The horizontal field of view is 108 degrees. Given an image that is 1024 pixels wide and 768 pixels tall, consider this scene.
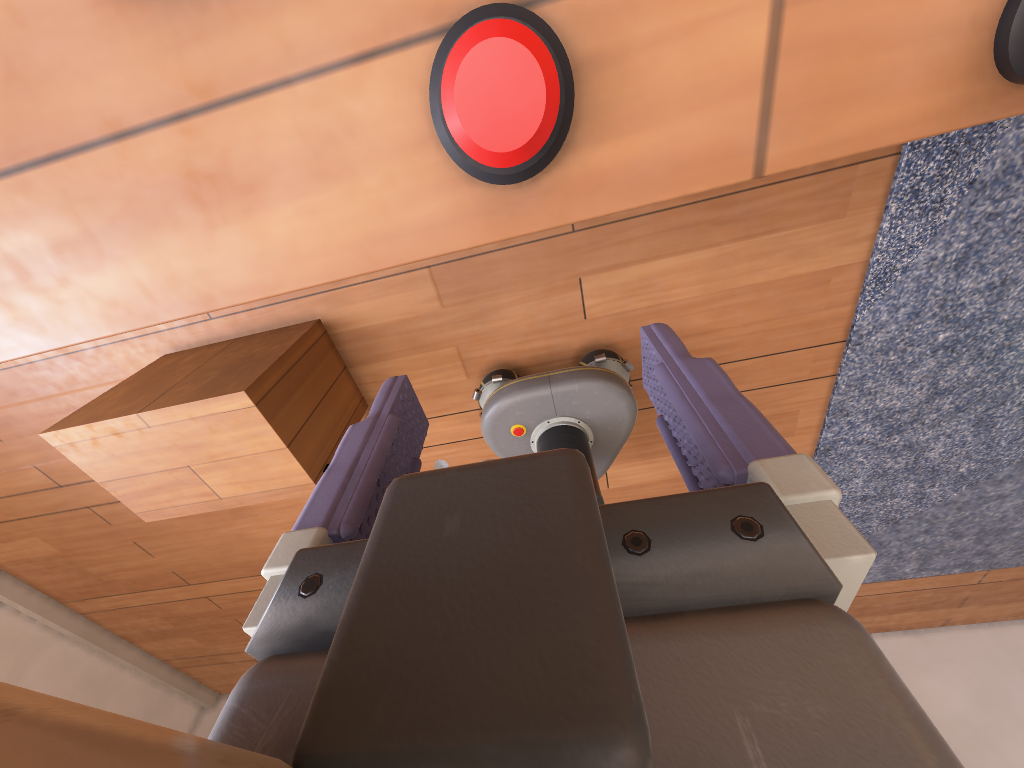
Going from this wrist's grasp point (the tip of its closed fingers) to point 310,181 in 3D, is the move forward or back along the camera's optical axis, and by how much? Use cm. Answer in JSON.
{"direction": "forward", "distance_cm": 3.5}

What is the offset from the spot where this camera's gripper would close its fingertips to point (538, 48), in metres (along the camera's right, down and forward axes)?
(0.004, -0.124, -0.017)

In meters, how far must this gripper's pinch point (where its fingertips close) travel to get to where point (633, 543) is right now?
0.10

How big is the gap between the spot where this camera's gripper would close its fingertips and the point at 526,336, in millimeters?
1126

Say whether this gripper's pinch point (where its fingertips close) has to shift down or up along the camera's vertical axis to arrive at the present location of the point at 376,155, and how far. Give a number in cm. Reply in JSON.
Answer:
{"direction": "up", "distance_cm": 11.2}

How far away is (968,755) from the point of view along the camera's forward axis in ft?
6.43

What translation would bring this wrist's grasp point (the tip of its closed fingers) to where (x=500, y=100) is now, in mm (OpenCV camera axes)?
(-10, -109, -10)

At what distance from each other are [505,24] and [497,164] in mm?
45

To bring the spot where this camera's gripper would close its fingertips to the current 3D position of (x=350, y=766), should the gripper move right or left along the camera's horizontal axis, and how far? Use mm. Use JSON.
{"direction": "left", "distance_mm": 19}

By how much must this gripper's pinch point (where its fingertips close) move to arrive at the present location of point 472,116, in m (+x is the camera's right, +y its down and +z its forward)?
(-0.022, -0.105, -0.008)

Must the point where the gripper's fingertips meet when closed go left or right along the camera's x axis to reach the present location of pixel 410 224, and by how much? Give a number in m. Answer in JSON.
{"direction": "left", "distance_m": 0.061}

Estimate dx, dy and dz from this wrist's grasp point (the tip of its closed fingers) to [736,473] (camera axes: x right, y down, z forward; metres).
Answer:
(0.044, 0.022, -0.076)

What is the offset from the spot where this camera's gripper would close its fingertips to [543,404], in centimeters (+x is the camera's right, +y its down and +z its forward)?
(8.7, 6.2, 94.9)

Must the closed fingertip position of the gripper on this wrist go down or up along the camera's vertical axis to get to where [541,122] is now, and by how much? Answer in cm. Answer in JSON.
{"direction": "up", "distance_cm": 10.4}

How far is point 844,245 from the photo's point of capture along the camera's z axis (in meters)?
1.10

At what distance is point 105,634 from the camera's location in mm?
2437

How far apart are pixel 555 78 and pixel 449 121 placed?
4.5cm

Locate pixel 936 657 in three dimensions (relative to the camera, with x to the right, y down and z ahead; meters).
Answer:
(2.581, 1.663, 2.287)

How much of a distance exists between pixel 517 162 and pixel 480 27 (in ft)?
0.15

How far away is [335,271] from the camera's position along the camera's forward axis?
21.9cm
